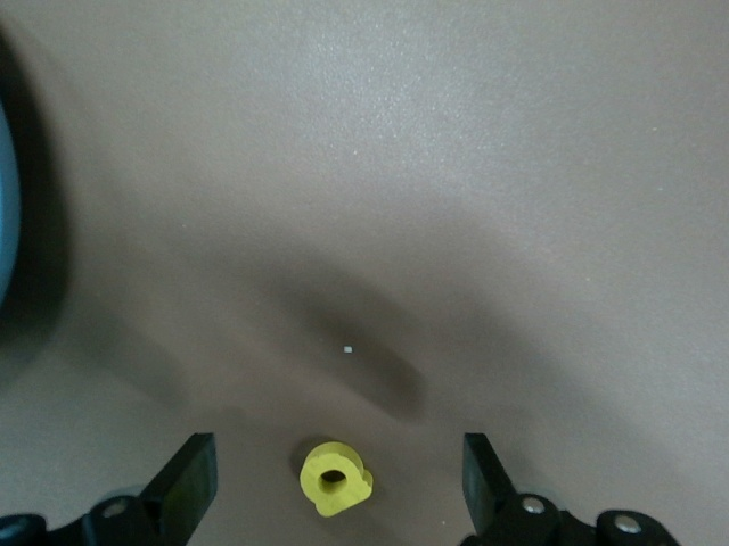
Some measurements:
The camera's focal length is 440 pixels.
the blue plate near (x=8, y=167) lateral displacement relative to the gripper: left: 0.102 m
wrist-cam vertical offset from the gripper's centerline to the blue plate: up: 0.099 m
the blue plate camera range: 0.137 m
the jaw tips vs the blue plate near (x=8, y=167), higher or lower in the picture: lower
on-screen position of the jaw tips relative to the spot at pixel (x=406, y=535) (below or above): above
